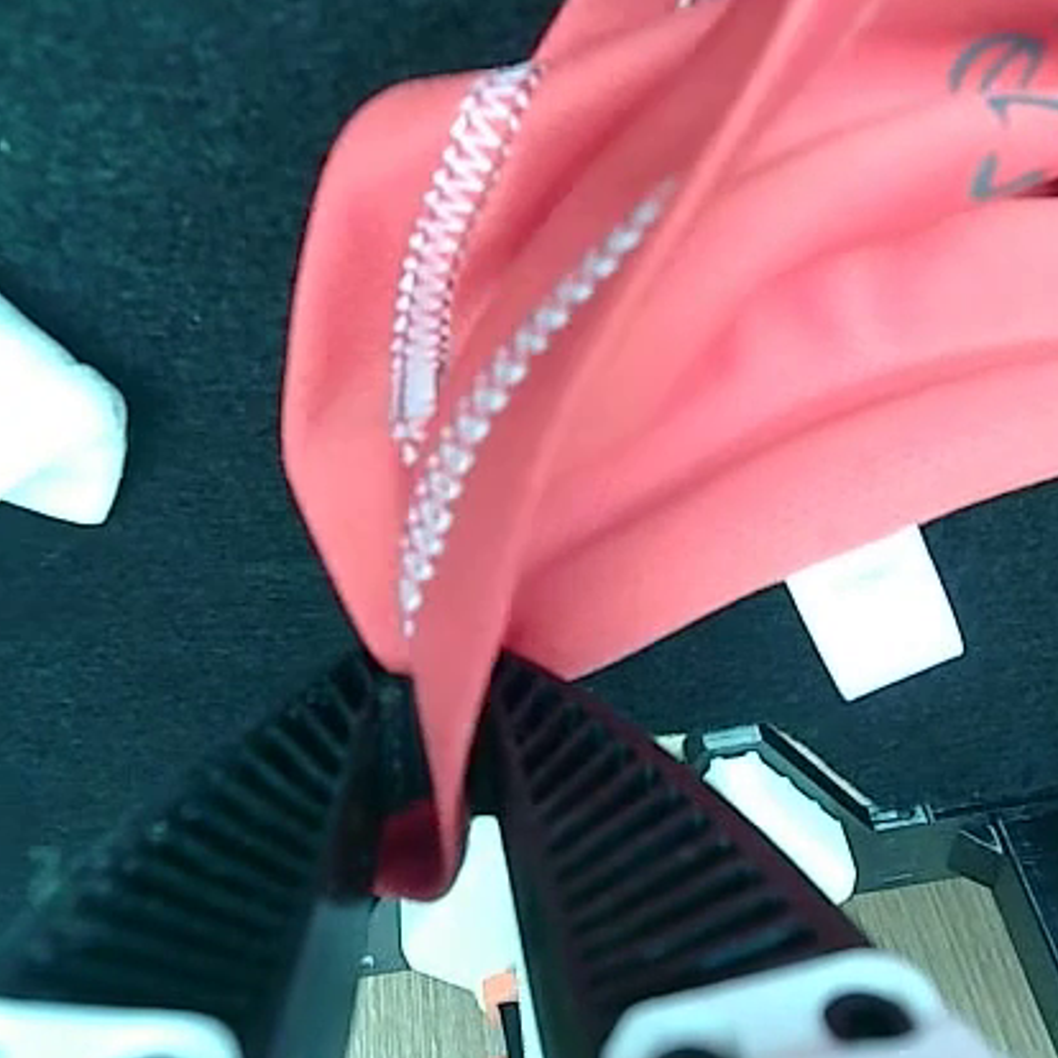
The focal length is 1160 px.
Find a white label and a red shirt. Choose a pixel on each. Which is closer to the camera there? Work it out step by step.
White label: at (880, 612), depth ≈ 22.8 cm
Red shirt: at (829, 292), depth ≈ 14.6 cm
Compare the depths: 14.6 < 22.8
Closer: red shirt
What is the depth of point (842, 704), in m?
0.249
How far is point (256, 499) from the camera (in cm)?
18.5
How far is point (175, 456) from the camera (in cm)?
17.8
